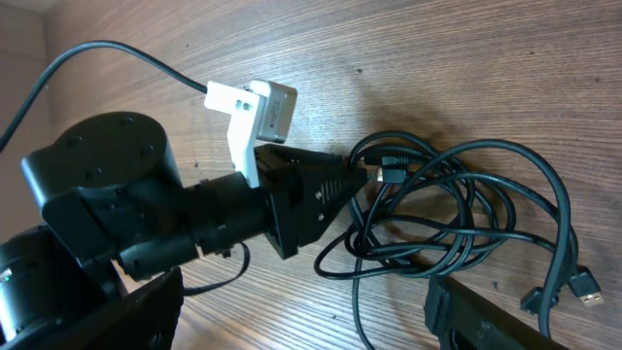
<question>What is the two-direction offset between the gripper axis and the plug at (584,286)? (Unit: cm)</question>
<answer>It's 18.4 centimeters right and 8.3 centimeters down.</answer>
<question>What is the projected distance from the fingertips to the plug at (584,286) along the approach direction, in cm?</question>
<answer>Something like 8.8 centimeters.</answer>
